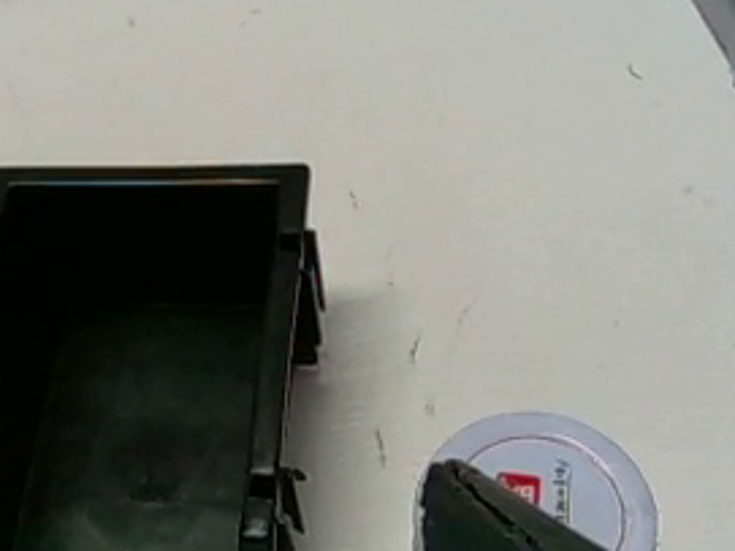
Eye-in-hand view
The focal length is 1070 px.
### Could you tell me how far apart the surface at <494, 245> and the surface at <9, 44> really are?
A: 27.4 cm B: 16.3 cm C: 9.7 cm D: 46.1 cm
A: 27.4 cm

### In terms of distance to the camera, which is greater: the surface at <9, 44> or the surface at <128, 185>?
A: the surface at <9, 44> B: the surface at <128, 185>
A: the surface at <9, 44>

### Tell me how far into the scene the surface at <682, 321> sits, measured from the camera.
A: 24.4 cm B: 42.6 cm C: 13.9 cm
B: 42.6 cm

